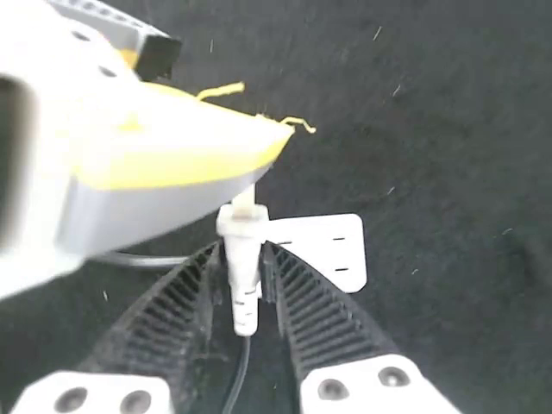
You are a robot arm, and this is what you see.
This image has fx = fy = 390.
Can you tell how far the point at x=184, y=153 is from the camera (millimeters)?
70
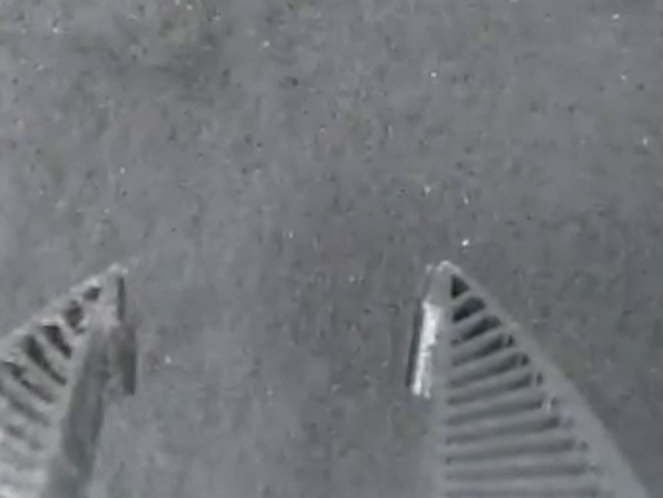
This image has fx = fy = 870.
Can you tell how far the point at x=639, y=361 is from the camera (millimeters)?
161
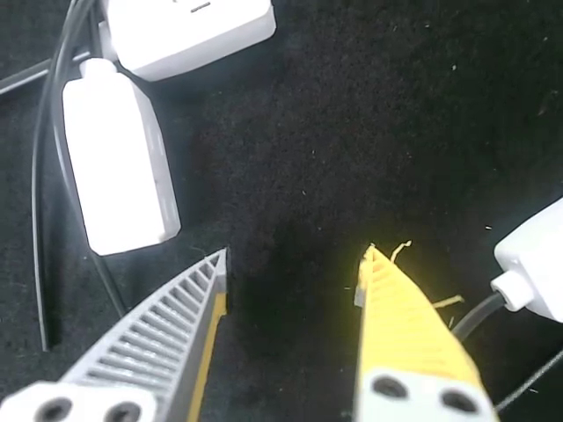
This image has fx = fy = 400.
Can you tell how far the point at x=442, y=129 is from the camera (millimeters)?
141
